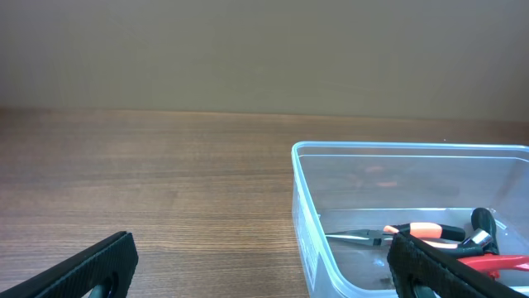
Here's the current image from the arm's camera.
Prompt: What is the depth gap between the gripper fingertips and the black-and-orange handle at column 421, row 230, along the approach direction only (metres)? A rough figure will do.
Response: Approximately 0.17 m

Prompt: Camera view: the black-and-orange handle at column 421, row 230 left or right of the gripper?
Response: Right

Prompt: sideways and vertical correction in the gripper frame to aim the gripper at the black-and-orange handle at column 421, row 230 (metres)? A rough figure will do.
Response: Right by 0.19 m; down by 0.15 m

